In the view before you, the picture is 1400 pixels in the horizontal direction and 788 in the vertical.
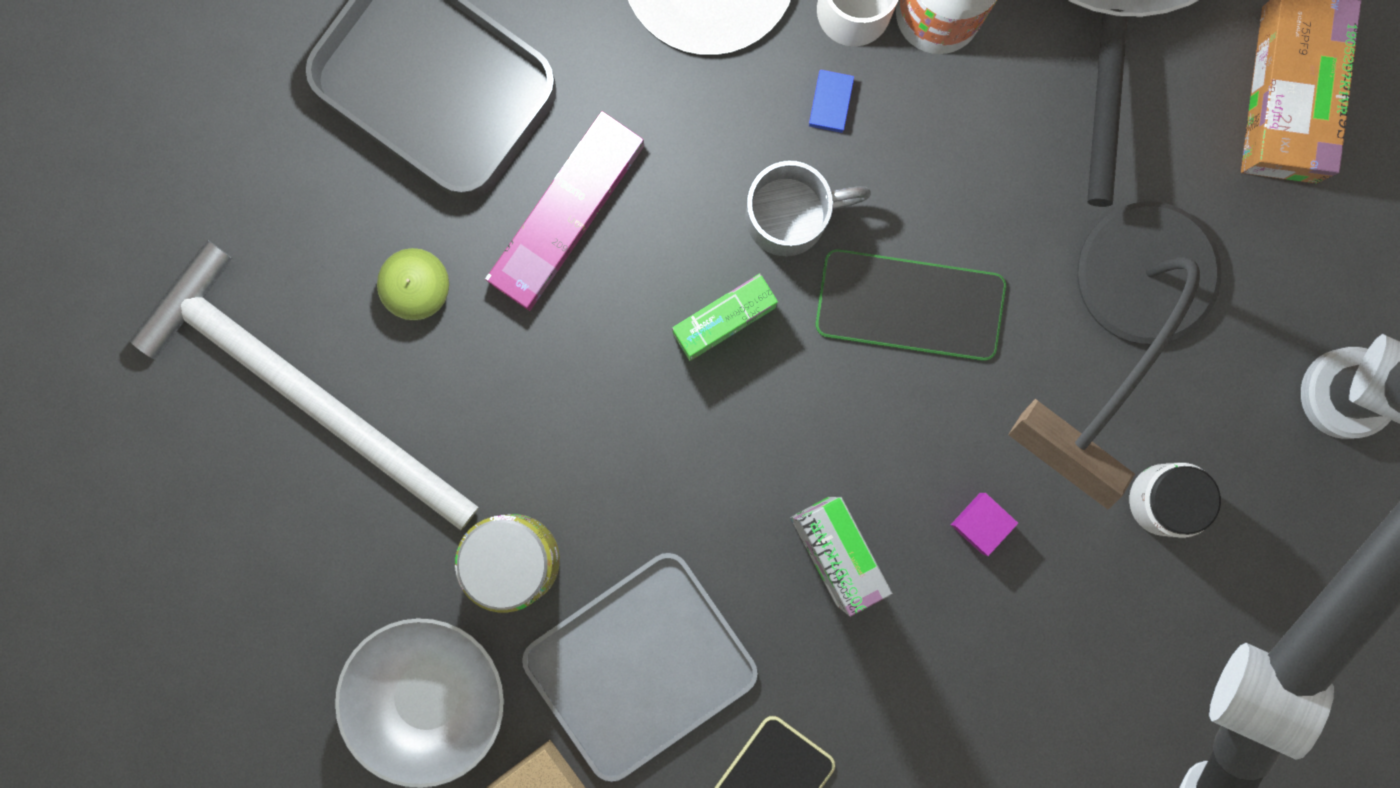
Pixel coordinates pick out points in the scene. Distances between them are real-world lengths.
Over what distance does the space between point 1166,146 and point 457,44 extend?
0.627m

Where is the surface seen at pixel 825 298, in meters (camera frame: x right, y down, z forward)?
(0.109, -0.083, 2.024)

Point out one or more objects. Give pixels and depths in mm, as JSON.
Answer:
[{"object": "phone", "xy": [910, 305], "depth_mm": 2024}, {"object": "jar", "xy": [1175, 500], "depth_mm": 1931}]

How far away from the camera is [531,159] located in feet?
6.682

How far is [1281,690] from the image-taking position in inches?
63.09

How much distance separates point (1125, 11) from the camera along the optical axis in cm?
200.0

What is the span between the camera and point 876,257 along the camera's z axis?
2025mm

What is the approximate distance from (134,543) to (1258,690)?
974 millimetres

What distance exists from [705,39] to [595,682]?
0.567 m

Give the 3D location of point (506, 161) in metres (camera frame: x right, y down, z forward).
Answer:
(-0.167, -0.201, 2.010)

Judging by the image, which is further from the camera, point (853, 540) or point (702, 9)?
point (702, 9)

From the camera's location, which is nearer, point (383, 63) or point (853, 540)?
point (853, 540)

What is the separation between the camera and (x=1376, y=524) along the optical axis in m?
2.025

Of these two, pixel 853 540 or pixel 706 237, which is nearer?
pixel 853 540

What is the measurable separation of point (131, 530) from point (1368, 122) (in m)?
1.137

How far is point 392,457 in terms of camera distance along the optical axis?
200.0cm

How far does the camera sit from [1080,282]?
2020 mm

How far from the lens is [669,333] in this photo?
2.031m
